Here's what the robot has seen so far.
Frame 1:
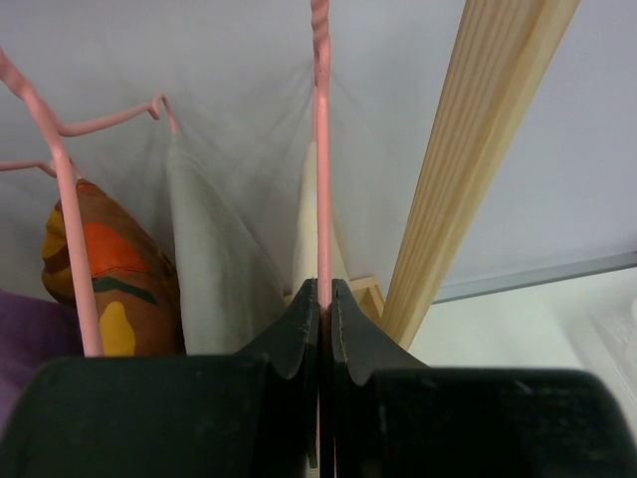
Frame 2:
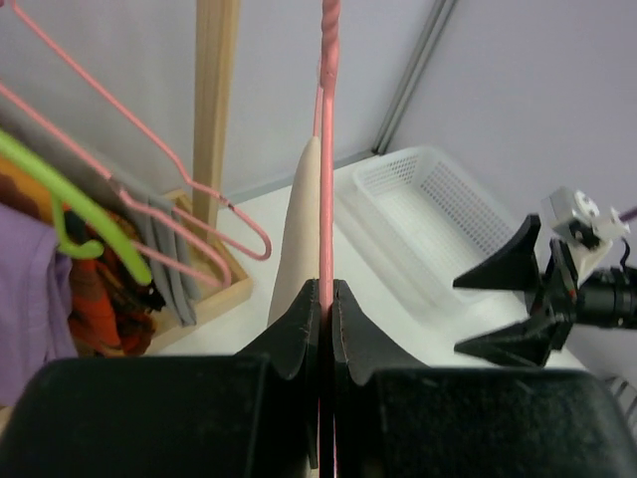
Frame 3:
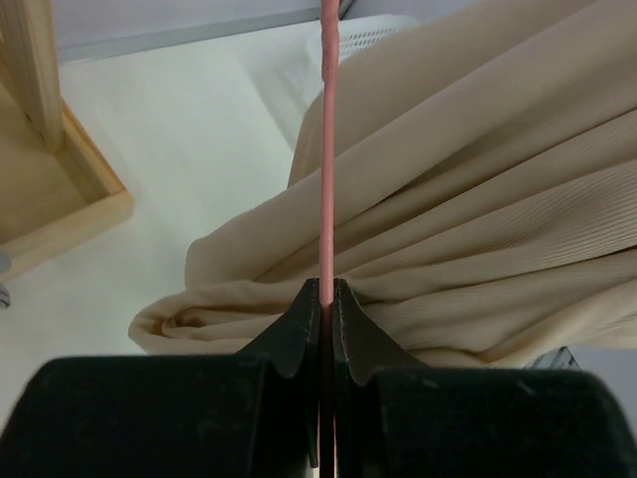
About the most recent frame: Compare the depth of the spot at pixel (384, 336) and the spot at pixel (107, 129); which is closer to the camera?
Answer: The spot at pixel (384, 336).
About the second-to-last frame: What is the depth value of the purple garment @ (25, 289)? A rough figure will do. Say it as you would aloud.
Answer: Twenty-six centimetres.
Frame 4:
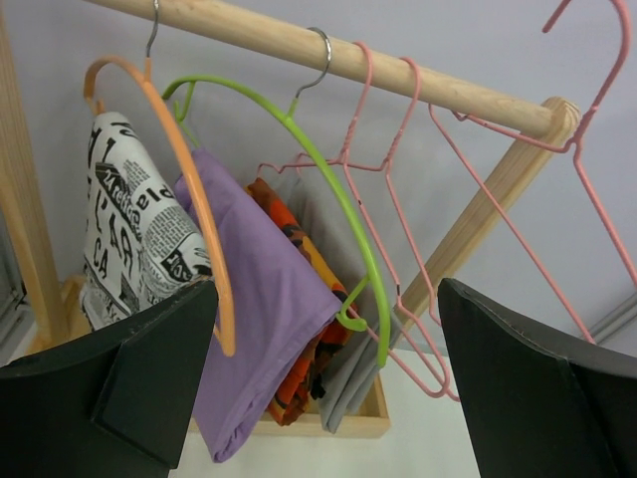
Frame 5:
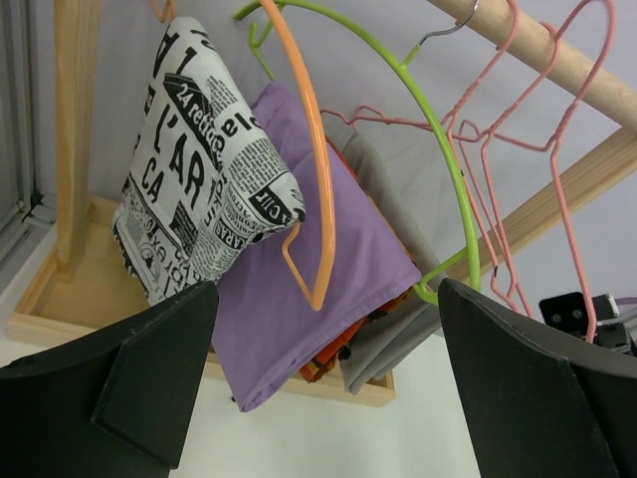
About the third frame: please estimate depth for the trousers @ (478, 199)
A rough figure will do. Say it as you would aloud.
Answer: Thirteen centimetres.
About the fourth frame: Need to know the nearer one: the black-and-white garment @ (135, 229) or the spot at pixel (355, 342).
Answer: The black-and-white garment @ (135, 229).
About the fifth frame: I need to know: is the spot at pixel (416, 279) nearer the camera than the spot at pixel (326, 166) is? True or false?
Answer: False.
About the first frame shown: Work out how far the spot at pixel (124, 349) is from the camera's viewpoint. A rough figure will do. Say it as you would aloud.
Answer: Twenty centimetres.
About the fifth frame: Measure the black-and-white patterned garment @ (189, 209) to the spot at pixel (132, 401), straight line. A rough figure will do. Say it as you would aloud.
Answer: Thirty centimetres.
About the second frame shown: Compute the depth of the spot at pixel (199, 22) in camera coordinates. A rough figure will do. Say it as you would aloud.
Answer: Thirty-eight centimetres.
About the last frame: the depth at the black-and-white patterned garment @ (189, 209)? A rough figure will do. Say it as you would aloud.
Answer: Thirty-seven centimetres.
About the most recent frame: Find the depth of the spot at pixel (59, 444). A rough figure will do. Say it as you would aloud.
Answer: Seven centimetres.
